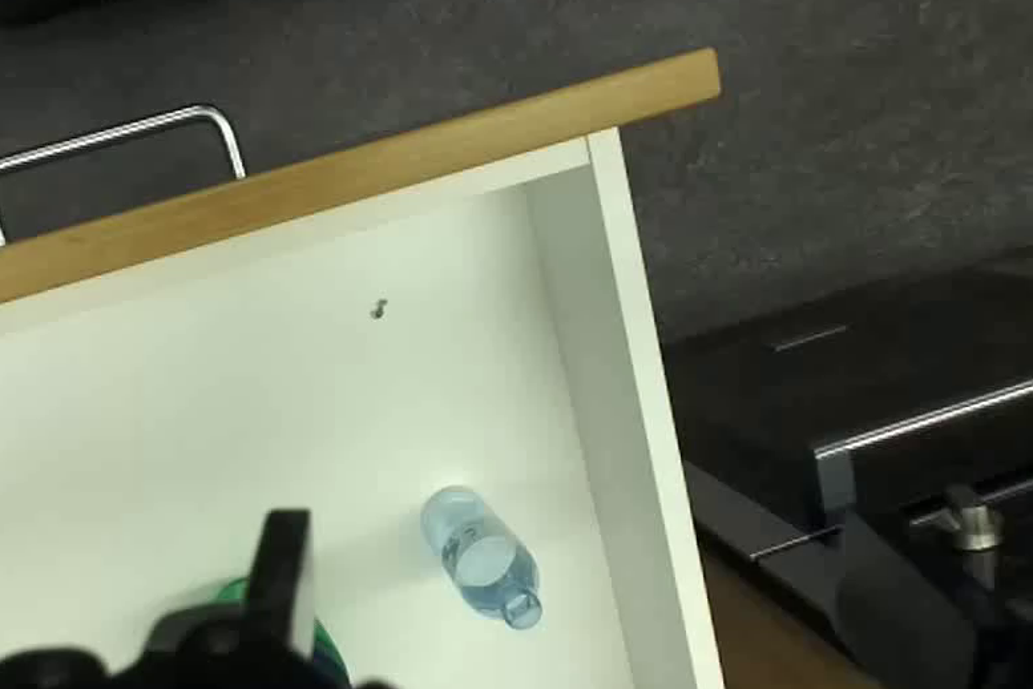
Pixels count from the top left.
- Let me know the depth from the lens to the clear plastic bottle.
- 426 mm
